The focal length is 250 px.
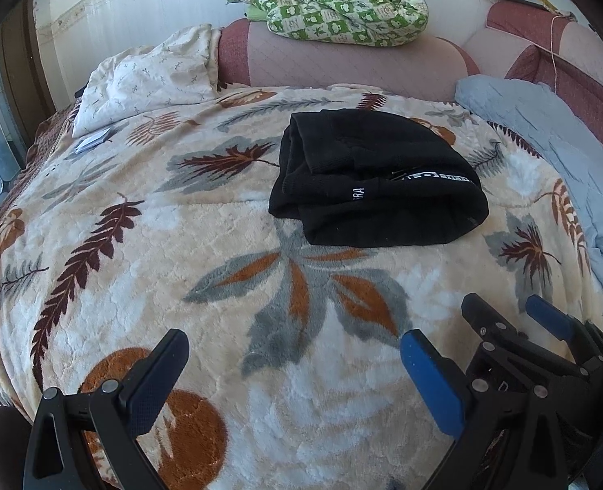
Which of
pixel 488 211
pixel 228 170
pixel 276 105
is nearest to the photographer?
pixel 488 211

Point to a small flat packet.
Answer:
[92, 139]

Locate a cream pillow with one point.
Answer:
(145,80)

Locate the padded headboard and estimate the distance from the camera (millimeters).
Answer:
(337, 64), 503 millimeters

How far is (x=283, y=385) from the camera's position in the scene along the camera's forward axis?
0.416 ft

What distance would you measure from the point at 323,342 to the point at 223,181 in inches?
7.47

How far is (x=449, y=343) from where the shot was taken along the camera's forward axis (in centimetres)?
14.0

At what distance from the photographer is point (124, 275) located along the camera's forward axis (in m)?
0.168

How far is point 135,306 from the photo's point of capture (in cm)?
15.2

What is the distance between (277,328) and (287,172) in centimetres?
12.8

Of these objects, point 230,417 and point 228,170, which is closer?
point 230,417

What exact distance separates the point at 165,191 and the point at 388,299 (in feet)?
0.781

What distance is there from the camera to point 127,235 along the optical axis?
0.196 m

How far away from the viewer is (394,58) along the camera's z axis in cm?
48.2

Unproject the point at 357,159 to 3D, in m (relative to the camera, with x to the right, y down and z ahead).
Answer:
(0.044, -0.066, 0.184)

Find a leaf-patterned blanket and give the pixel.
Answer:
(173, 277)

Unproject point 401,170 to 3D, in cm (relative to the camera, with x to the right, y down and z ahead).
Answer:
(7.6, -5.8, 17.6)

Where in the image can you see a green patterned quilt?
(337, 11)

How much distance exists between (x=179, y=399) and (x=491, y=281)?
0.254 m

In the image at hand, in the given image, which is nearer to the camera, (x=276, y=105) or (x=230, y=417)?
(x=230, y=417)

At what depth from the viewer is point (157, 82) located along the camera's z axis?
1.323 ft

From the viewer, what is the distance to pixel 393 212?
0.649 ft
